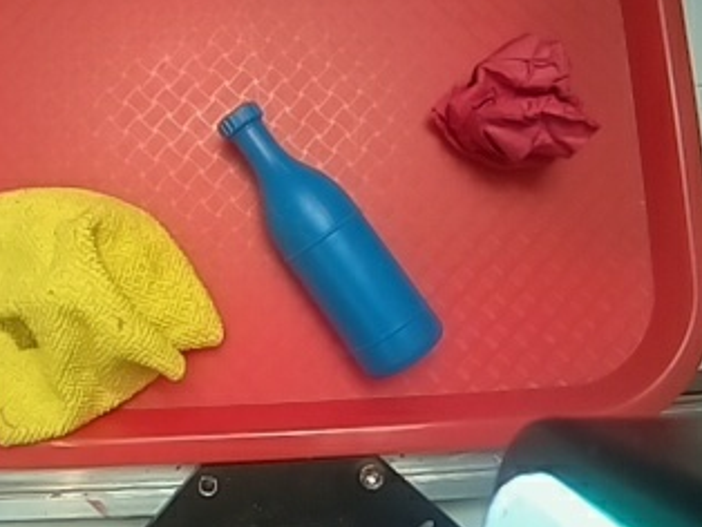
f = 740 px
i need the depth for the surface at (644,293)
The surface at (644,293) sits 32.1cm from the camera.
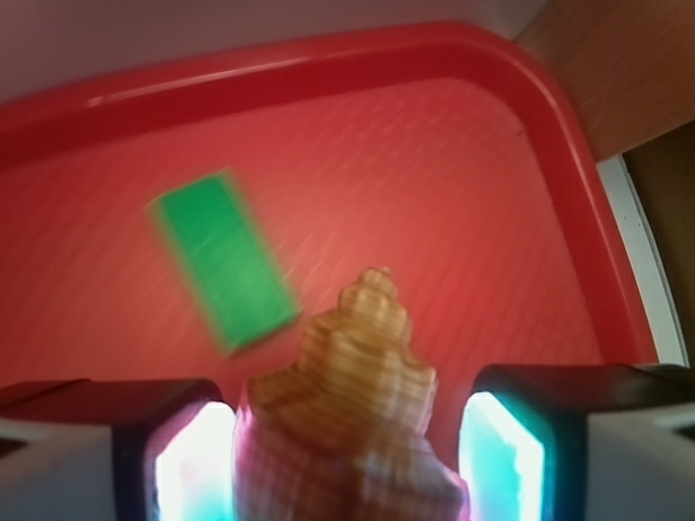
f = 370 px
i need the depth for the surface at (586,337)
The surface at (586,337) sits 17.5cm from the camera.
